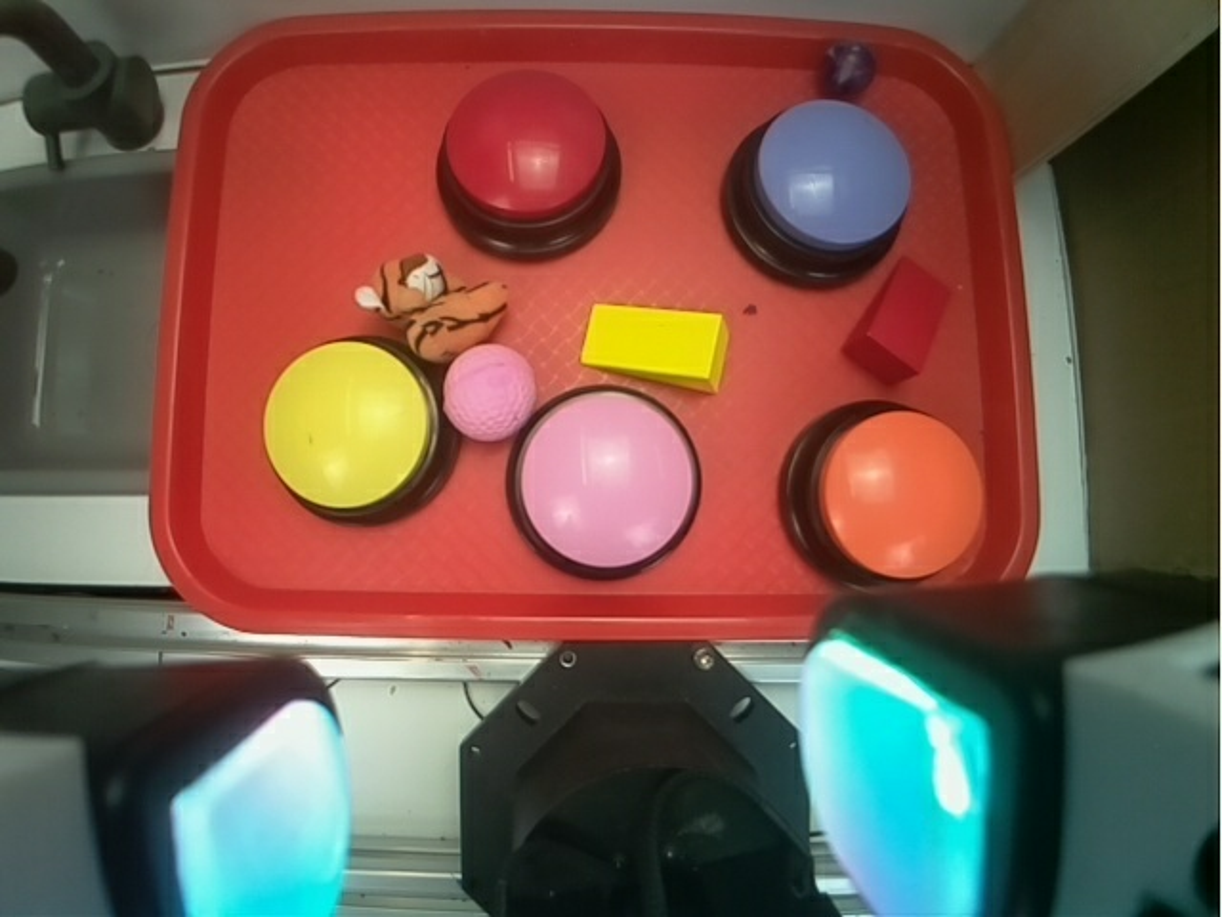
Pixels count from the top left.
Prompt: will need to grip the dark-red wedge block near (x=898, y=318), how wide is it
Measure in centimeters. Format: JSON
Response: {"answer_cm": 3.3}

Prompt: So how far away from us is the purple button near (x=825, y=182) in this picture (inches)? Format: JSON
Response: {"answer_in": 10.7}

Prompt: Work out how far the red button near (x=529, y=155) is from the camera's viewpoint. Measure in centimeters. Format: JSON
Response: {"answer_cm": 27.5}

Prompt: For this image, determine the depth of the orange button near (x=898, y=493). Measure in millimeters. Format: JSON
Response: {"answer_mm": 261}

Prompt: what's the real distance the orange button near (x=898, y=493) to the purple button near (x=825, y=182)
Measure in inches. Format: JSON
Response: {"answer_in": 5.5}

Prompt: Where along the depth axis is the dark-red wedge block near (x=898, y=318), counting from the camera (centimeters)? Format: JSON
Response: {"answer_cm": 28.4}

